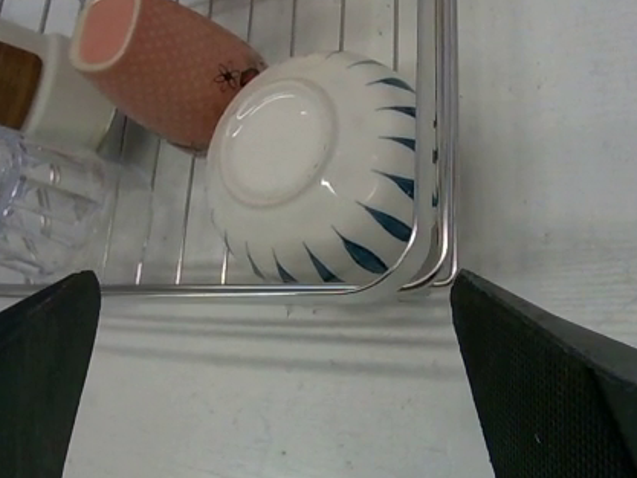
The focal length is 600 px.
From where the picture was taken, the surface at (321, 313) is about 30.0 centimetres away.
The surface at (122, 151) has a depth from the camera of 39.1 centimetres.
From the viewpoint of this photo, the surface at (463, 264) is 27.3 centimetres away.
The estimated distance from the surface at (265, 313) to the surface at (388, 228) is 11.2 centimetres.
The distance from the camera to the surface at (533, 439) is 10.6 centimetres.
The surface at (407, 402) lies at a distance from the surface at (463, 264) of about 6.5 centimetres.
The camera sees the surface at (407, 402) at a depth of 27.1 centimetres.
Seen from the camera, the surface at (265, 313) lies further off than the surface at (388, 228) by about 8.7 centimetres.
